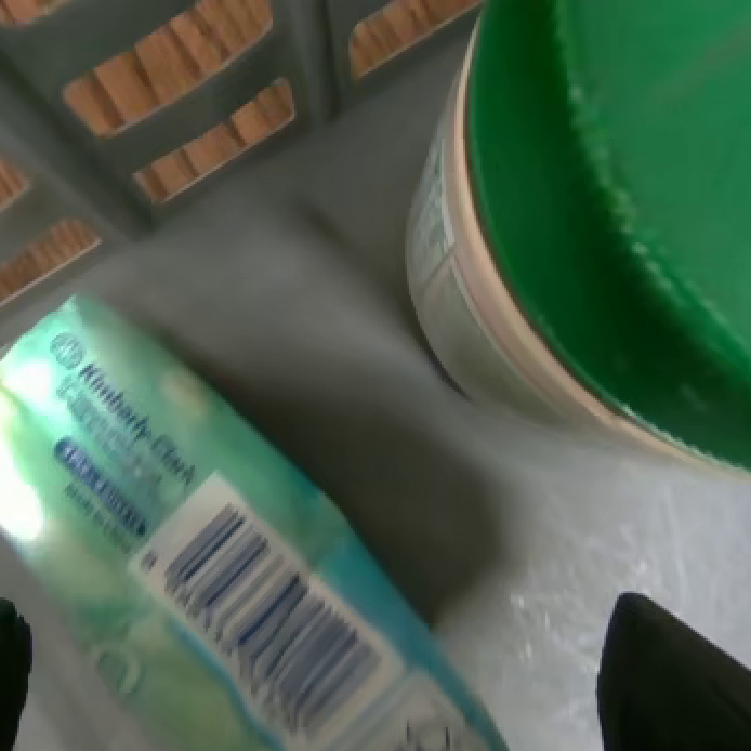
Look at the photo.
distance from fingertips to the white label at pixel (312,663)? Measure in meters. 0.014 m
